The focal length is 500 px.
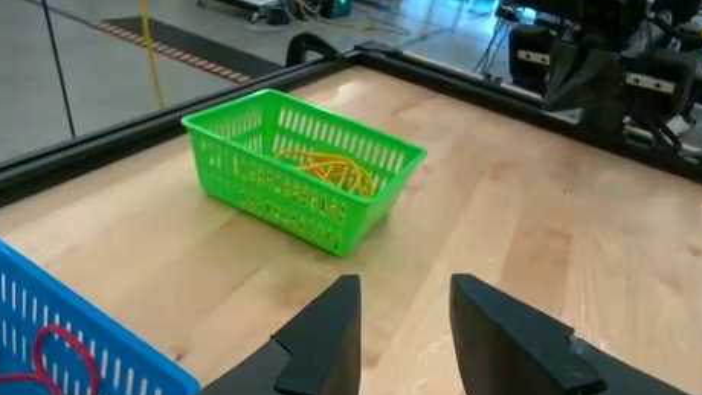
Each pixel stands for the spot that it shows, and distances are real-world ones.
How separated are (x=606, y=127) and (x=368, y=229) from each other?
0.466 meters

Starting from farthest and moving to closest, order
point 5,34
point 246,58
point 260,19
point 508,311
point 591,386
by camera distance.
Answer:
point 260,19 → point 246,58 → point 5,34 → point 508,311 → point 591,386

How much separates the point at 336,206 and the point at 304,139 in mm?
129

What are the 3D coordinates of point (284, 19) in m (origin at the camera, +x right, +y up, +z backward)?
(-0.582, 1.565, -4.414)

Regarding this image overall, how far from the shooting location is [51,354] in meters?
0.204

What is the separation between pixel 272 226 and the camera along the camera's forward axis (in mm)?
357

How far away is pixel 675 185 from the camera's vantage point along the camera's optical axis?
0.604m

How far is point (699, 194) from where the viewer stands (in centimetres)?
59.6

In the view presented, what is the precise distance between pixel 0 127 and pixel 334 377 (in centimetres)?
239.9

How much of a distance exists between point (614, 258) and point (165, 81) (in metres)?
2.750

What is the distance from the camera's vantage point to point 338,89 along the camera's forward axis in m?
0.651

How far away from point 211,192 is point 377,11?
500.6 centimetres

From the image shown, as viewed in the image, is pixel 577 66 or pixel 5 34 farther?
pixel 5 34

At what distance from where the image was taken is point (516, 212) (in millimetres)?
457

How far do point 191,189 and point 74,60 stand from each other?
9.317 feet

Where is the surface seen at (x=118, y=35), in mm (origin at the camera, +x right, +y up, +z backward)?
(-1492, 1036, -3222)

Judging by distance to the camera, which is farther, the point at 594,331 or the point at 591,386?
the point at 594,331

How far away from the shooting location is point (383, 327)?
29.2 cm

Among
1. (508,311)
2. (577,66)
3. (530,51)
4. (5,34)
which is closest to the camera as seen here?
(508,311)

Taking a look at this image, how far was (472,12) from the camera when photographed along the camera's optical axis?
4750 mm

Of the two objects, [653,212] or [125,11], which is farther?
[125,11]

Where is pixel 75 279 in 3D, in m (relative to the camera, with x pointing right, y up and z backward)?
(-0.154, -0.046, -0.276)

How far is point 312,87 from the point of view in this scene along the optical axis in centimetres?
63.7
